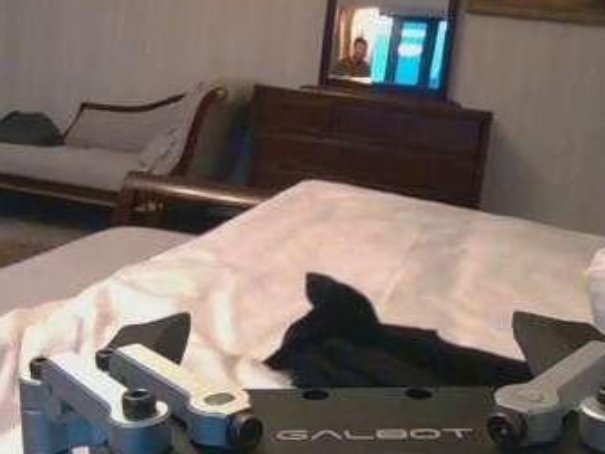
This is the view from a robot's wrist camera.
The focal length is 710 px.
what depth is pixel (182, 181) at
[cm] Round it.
210
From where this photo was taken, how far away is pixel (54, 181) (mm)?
3530
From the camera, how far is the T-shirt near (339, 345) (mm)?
682
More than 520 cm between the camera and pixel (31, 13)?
No.
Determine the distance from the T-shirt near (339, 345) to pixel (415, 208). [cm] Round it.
108
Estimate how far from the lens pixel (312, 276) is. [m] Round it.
0.75
